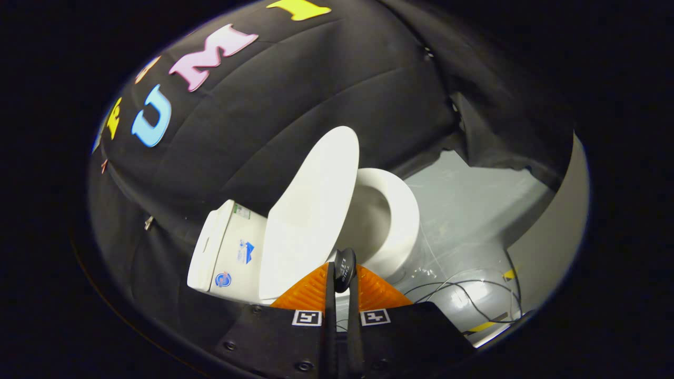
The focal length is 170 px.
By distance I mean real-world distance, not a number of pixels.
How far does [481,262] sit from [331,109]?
0.74m

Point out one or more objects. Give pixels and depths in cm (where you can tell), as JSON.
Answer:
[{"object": "grey floor", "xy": [474, 210], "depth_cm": 40.3}, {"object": "white ceramic cistern", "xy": [226, 252], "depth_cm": 41.2}, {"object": "white rounded toilet seat ring", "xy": [400, 221]}]

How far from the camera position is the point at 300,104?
53.9cm

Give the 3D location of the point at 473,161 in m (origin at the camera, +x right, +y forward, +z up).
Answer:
(0.512, 0.518, 0.154)

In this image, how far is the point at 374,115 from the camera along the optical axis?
1.989 ft

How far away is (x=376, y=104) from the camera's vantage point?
1.884ft

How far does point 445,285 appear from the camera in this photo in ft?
1.06

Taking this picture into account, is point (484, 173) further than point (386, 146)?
No

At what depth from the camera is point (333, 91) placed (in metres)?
0.52

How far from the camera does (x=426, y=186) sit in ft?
1.86

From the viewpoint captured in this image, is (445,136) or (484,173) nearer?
(484,173)

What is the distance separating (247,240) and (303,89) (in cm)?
62.8

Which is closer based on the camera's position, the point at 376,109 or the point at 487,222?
the point at 487,222

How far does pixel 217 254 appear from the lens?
38.8cm

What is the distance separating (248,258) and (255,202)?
0.46 metres

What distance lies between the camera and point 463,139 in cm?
57.3

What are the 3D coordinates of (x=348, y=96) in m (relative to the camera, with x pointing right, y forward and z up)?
(0.025, 0.540, 0.425)

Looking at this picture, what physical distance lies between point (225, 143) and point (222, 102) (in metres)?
0.21
